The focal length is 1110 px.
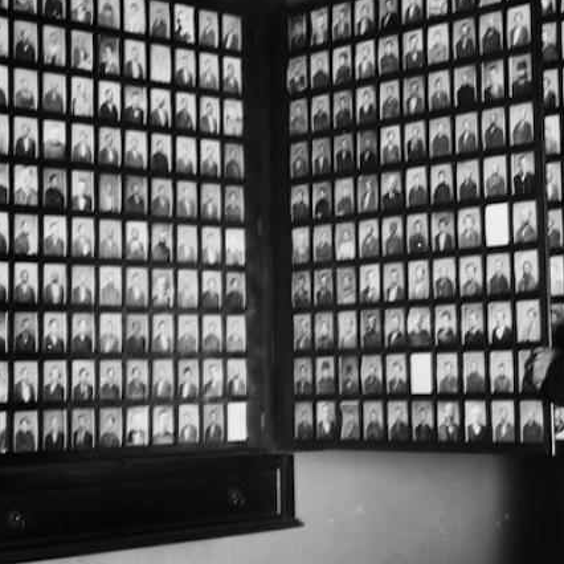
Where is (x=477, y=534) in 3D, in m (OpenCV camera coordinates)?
(0.46, 0.59, 2.60)

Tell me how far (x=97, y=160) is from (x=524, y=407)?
93 cm

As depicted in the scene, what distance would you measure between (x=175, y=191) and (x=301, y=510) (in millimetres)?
740

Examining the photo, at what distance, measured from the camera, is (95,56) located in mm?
2039

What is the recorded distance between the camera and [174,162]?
2161 mm

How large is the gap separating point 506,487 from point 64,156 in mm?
1340

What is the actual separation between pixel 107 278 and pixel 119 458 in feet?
1.10

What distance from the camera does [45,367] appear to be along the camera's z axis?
1.95 meters

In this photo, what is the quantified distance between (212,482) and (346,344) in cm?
39

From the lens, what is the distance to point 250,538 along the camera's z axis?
2.32 meters

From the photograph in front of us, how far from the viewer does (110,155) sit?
2056mm

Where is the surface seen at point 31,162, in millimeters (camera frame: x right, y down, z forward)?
(-437, -209, 1944)

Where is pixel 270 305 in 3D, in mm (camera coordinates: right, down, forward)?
(-23, 48, 2317)

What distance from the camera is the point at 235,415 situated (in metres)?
2.24

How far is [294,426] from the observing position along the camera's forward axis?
92.3 inches

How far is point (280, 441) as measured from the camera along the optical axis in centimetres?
234

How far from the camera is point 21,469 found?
1.91 meters

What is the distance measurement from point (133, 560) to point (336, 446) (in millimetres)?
479
